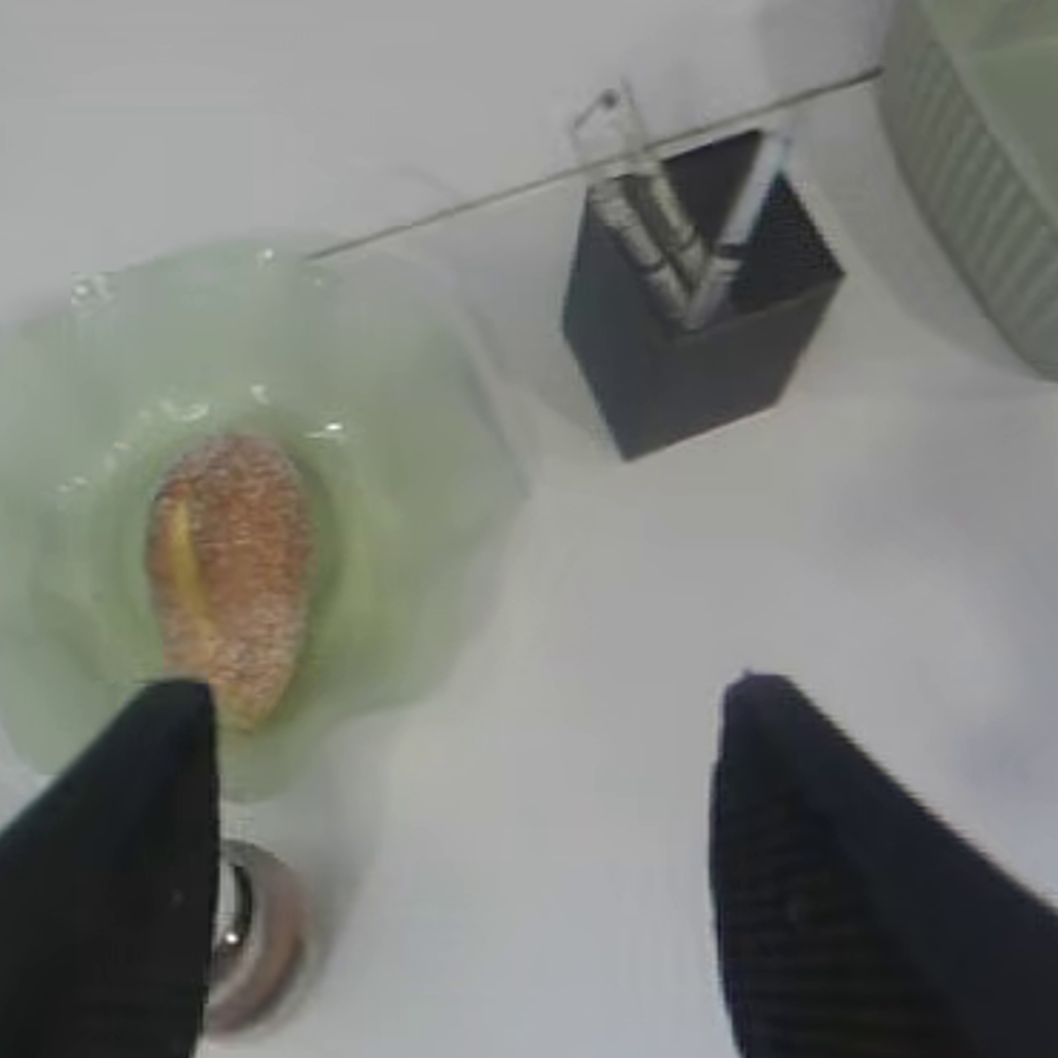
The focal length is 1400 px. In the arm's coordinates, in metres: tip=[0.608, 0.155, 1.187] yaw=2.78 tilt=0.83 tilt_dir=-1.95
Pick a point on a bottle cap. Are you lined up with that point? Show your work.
Bottle cap: at (258, 936)
Where the gripper would land, going straight down: (427, 1029)
Offset right in the picture ≈ -0.049 m
Offset up in the picture ≈ 0.018 m
Picture right, in the arm's axes = (cos(yaw), sin(yaw)) = (cos(2.78), sin(2.78)) = (-0.935, 0.354)
Picture up, in the arm's axes = (-sin(yaw), cos(yaw)) = (-0.354, -0.935)
Move = offset right × picture right + offset up × picture up = -0.049 × (-0.935, 0.354) + 0.018 × (-0.354, -0.935) = (0.039, -0.034) m
Target = tip + move = (0.608, 0.155) + (0.039, -0.034) = (0.647, 0.121) m
Distance to move = √(0.039² + (-0.034)²) = 0.052 m
Lined up (within 0.02 m)? 0.052 ≥ 0.02, so no
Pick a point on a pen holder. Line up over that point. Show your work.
Pen holder: at (696, 327)
Where the gripper would land, going straight down: (427, 1029)
Offset right in the picture ≈ 0.101 m
Offset up in the picture ≈ 0.249 m
Picture right, in the arm's axes = (cos(yaw), sin(yaw)) = (cos(2.78), sin(2.78)) = (-0.935, 0.354)
Picture up, in the arm's axes = (-sin(yaw), cos(yaw)) = (-0.354, -0.935)
Move = offset right × picture right + offset up × picture up = 0.101 × (-0.935, 0.354) + 0.249 × (-0.354, -0.935) = (-0.183, -0.197) m
Target = tip + move = (0.608, 0.155) + (-0.183, -0.197) = (0.425, -0.042) m
Distance to move = √((-0.183)² + (-0.197)²) = 0.269 m
Lined up to begin with (within 0.02 m)? 0.269 ≥ 0.02, so no
